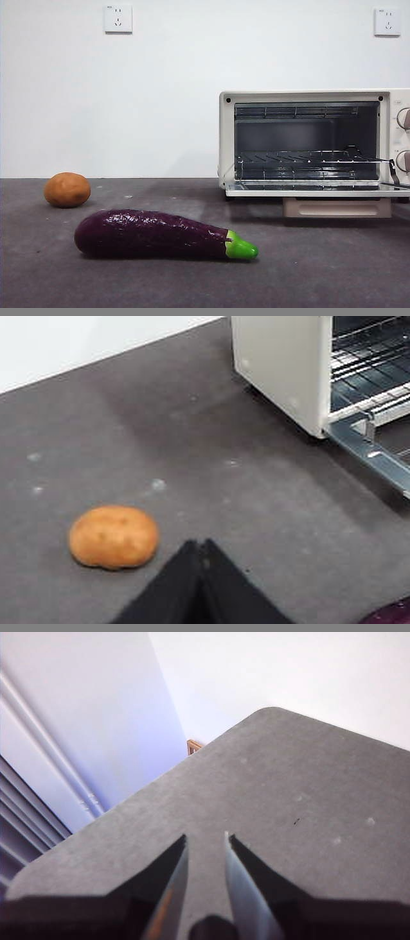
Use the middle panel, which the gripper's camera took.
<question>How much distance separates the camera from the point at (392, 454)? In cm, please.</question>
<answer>66.4</answer>
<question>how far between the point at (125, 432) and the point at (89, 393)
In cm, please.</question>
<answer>12.7</answer>
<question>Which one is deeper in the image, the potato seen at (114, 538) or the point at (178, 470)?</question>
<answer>point at (178, 470)</answer>
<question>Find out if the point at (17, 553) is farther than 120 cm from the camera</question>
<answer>nope</answer>
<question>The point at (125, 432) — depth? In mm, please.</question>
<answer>818</answer>
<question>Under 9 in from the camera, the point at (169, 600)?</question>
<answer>yep</answer>
